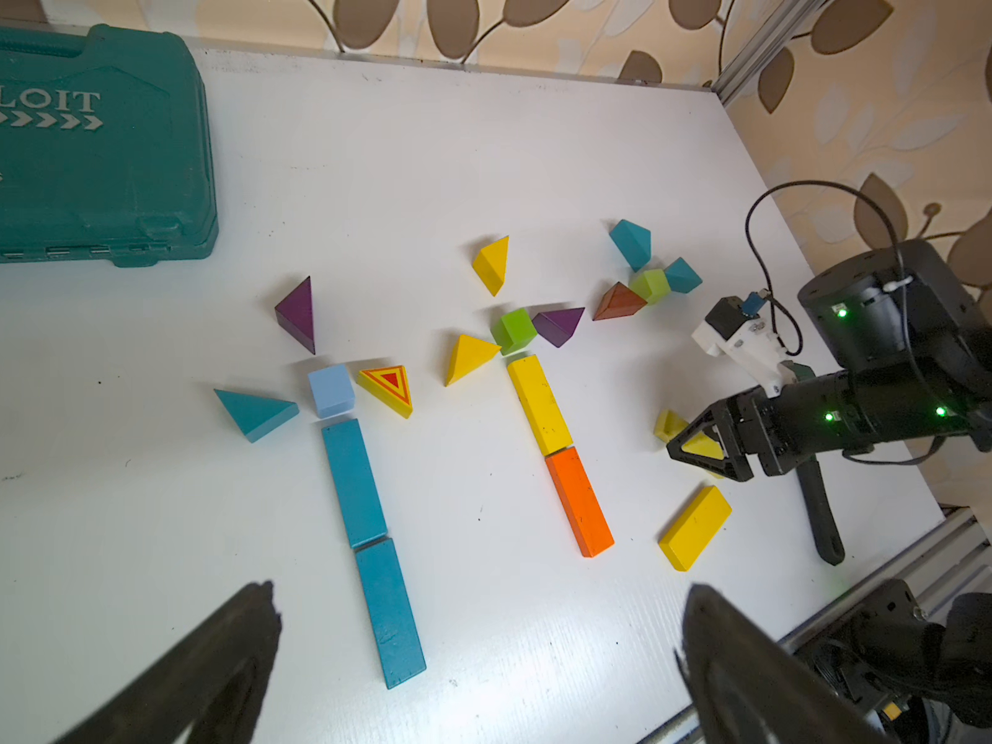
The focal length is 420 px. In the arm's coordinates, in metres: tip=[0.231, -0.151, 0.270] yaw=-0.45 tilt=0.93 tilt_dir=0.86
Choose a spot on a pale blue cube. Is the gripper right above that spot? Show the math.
Pale blue cube: at (332, 390)
Where the gripper would land: (372, 580)
Gap right in the image ≈ -0.046 m
Gap up in the image ≈ 0.129 m
Image right, in the arm's axes = (cos(yaw), sin(yaw)) = (cos(-0.45), sin(-0.45)) = (0.900, -0.435)
Image up, in the arm's axes = (-sin(yaw), cos(yaw)) = (0.435, 0.900)
Move = gap right × image right + gap up × image up = -0.046 × (0.900, -0.435) + 0.129 × (0.435, 0.900) = (0.015, 0.136) m
Target = tip + move = (0.231, -0.151) + (0.015, 0.136) = (0.246, -0.015) m
Distance to move = √(0.015² + 0.136²) = 0.137 m
Lined up (within 0.02 m)? 0.137 ≥ 0.02, so no
